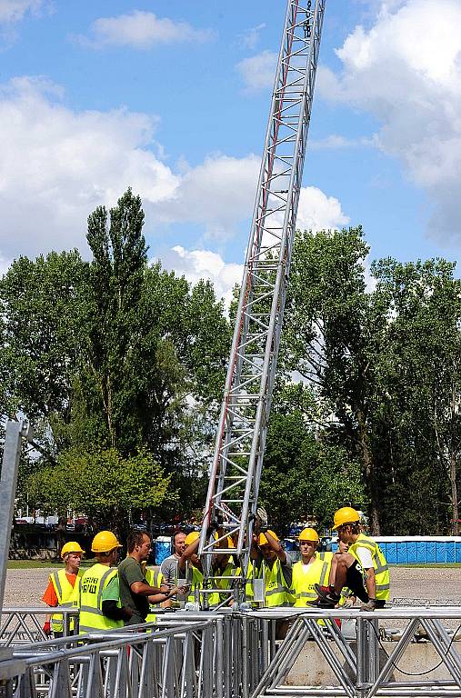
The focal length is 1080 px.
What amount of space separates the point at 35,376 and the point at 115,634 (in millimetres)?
56271

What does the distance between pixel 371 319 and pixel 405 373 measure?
364 cm

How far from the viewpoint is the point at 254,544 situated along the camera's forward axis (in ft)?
47.9

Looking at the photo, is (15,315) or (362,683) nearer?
(362,683)

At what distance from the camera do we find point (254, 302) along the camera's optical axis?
1936 centimetres

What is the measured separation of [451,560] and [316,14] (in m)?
37.6

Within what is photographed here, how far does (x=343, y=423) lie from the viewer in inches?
2501

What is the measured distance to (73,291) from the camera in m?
67.1

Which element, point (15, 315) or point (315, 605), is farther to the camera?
point (15, 315)

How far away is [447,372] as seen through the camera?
59.9m

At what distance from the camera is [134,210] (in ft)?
178

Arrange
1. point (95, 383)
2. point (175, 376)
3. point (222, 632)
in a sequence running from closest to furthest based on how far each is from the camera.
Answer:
1. point (222, 632)
2. point (95, 383)
3. point (175, 376)

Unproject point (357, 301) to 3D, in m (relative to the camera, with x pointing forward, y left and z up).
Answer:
(60.31, -7.14, 2.68)

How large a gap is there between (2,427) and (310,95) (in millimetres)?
44833

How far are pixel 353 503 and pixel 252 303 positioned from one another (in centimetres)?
4018

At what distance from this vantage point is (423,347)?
59.1 metres

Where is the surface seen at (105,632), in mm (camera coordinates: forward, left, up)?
(8289, 967, -2183)

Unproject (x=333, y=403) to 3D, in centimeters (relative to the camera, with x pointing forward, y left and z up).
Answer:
(6228, -595, -313)

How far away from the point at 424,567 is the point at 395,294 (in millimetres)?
17438

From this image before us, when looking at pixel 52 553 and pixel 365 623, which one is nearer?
pixel 365 623

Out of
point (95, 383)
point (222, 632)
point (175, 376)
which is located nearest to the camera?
point (222, 632)

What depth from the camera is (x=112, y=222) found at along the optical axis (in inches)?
2114

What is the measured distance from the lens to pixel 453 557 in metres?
54.7
